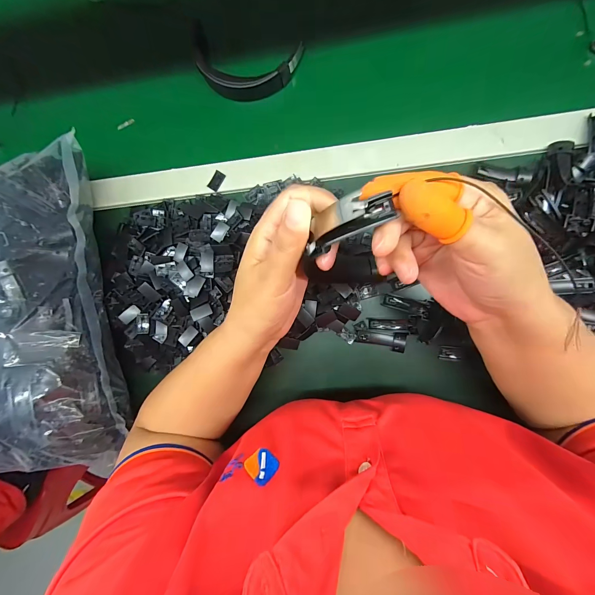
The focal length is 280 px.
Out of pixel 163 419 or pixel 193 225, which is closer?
pixel 163 419

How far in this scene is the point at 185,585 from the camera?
0.151 metres

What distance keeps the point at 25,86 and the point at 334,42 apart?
528mm

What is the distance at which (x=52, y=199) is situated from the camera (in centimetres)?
32.6

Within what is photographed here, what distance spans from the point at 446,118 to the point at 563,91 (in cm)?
16.9

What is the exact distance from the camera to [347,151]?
356 millimetres

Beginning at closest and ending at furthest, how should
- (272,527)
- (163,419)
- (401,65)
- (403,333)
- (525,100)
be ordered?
(272,527) → (163,419) → (403,333) → (525,100) → (401,65)

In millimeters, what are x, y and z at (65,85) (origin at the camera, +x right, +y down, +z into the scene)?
(-355, -324, 433)

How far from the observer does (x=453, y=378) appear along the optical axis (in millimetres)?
361

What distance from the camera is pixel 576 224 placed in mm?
311

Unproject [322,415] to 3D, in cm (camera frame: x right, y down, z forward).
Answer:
(2.4, 10.9, 26.2)

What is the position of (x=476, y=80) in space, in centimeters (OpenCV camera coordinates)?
(31.6, -38.3, 50.0)

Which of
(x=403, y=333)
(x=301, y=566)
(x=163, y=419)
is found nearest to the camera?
(x=301, y=566)

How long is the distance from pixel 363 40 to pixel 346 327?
0.558 metres

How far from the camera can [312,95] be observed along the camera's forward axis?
1.929 ft

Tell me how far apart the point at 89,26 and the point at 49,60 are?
80 millimetres

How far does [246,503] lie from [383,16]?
0.747m

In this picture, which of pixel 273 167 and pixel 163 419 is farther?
pixel 273 167

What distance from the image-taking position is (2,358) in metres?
0.268

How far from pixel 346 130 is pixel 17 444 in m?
0.723

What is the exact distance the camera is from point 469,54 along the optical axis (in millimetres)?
487

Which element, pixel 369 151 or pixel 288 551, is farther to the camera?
pixel 369 151

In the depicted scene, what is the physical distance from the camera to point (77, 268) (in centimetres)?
32.8
